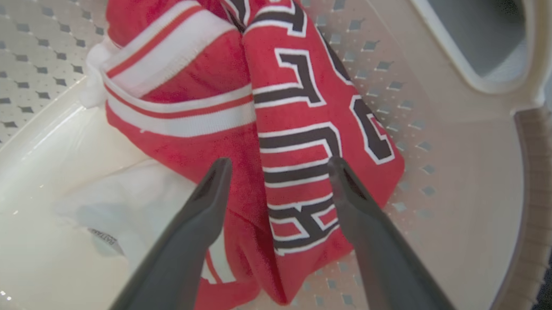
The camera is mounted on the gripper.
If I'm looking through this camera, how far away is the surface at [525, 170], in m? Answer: approx. 0.093 m
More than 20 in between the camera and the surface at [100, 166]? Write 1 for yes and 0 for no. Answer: 0
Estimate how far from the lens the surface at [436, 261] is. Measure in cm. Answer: approx. 11.3 cm
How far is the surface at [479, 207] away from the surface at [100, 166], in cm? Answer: approx. 22.4 cm
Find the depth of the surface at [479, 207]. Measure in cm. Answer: approx. 10.5 cm
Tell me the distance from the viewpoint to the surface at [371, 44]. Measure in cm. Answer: approx. 11.8 cm
